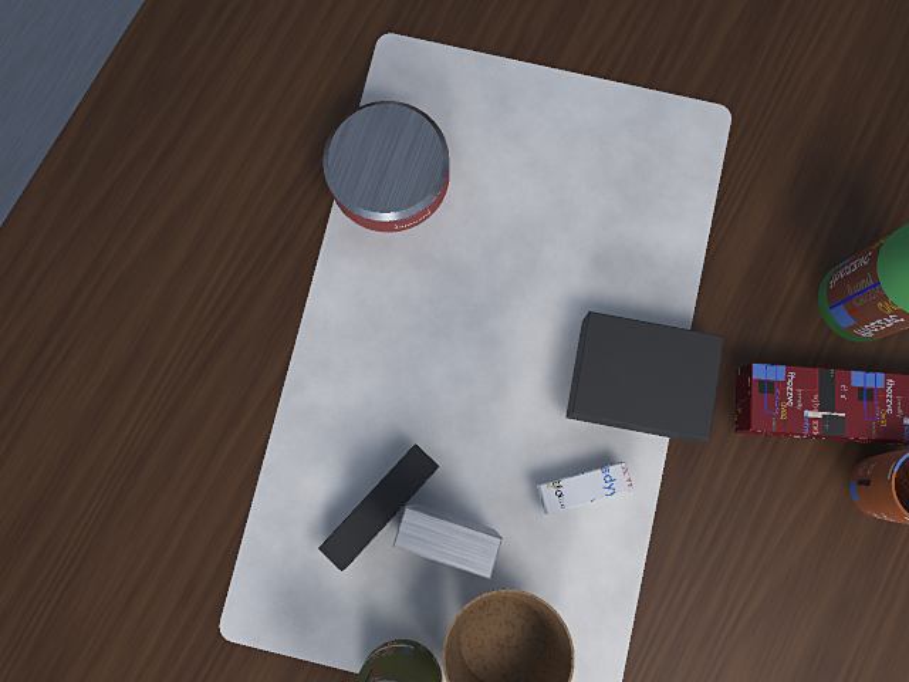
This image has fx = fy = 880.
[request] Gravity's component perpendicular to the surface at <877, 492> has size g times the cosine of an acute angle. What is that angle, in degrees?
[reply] 89
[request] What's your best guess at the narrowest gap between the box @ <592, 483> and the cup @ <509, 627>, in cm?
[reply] 5.2
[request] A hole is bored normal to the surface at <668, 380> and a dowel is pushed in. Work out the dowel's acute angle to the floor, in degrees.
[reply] 90
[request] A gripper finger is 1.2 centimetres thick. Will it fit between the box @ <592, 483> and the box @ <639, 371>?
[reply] Yep.
